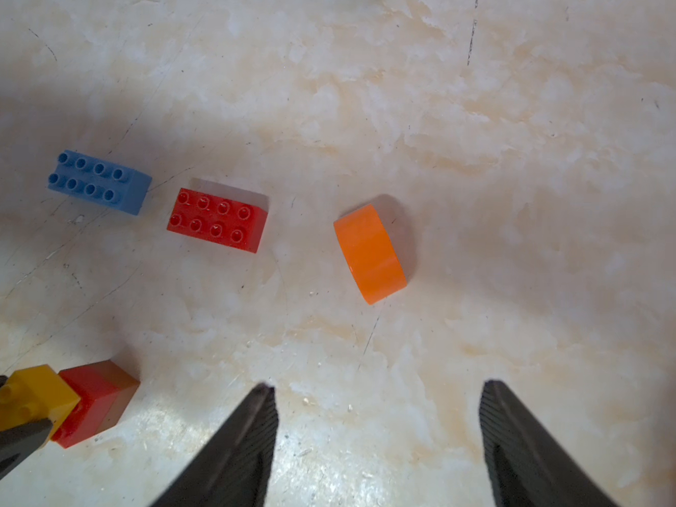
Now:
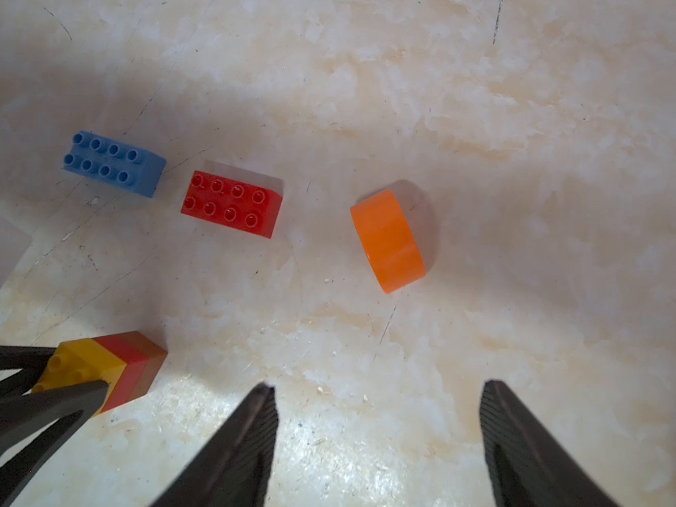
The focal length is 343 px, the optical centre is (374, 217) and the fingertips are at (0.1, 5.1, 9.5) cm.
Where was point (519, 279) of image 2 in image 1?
[496, 287]
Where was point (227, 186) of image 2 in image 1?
[213, 203]
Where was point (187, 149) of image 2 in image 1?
[173, 167]
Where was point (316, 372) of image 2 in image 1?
[302, 383]
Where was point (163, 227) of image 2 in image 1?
[149, 243]
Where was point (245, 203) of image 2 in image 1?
[230, 219]
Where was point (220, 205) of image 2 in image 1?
[205, 222]
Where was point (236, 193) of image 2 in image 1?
[222, 210]
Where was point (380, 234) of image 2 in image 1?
[362, 246]
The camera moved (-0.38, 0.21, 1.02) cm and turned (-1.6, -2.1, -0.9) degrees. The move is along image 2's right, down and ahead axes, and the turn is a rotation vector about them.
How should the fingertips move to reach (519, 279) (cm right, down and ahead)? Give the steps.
In image 1: (496, 287)
Lens distortion: small, but non-square pixels can throw off triangulation
Estimated depth: about 24.4 cm
Right of the camera: about 10.3 cm
Down from the camera: about 4.1 cm
From the fingertips = (right, down, depth) - fingertips = (10.3, 4.1, 24.4) - (0.1, 5.1, 9.5) = (10.2, -1.0, 14.9) cm
Between the fingers? no
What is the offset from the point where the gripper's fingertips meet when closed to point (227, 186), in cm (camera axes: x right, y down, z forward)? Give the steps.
In image 1: (213, 203)
Lens distortion: small
Corrected for the turn = (213, 203) rotated by (1.6, 2.1, 0.9) degrees = (228, 191)
Shift in y = 191 - 186 = 5 px, too small to triangulate
Estimated depth: about 25.3 cm
Right of the camera: about -10.8 cm
Down from the camera: about -2.1 cm
From the fingertips = (right, down, depth) - fingertips = (-10.8, -2.1, 25.3) - (0.1, 5.1, 9.5) = (-10.9, -7.2, 15.8) cm
Between the fingers? no
